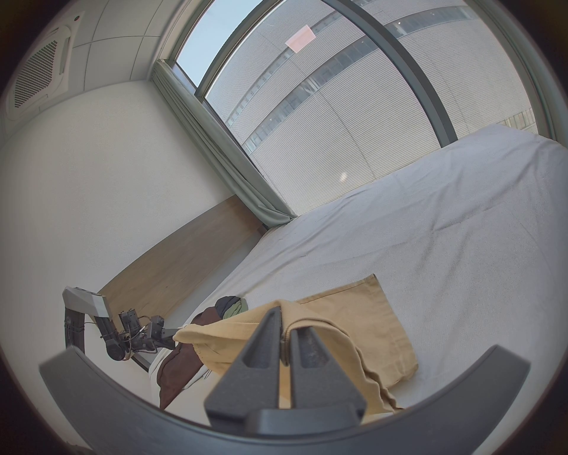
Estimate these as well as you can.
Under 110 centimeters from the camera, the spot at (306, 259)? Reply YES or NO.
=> YES
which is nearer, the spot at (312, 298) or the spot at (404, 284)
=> the spot at (404, 284)
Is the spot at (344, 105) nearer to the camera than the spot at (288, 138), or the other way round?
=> the spot at (344, 105)
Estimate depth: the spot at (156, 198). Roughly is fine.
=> 93 centimeters
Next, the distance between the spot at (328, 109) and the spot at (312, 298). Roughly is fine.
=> 112 centimeters
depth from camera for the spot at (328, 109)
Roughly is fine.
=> 86 centimeters
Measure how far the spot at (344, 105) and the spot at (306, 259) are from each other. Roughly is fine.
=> 100 centimeters
